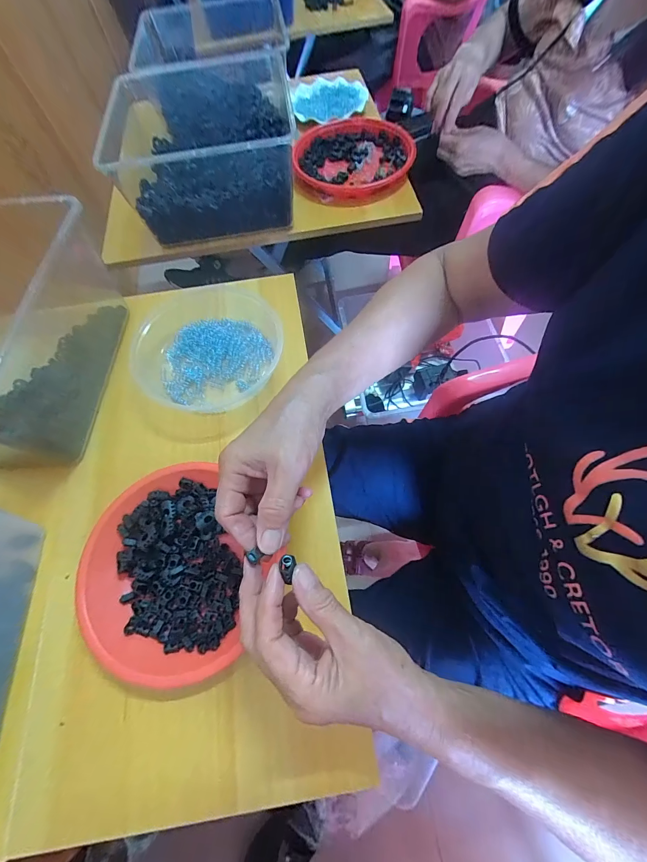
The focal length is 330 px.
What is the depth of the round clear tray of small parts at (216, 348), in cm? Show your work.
Edge pixels: (132, 345), (283, 345)
Physical size ≈ 20.1 cm
Size in the image = 283 − 132 = 151 px
Distance = focal length × physical size ÷ size in the image = 330 × 20.1 ÷ 151 = 43.9 cm
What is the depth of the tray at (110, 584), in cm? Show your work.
Edge pixels: (161, 468), (161, 692)
Physical size ≈ 22.0 cm
Size in the image = 692 − 468 = 224 px
Distance = focal length × physical size ÷ size in the image = 330 × 22.0 ÷ 224 = 32.4 cm
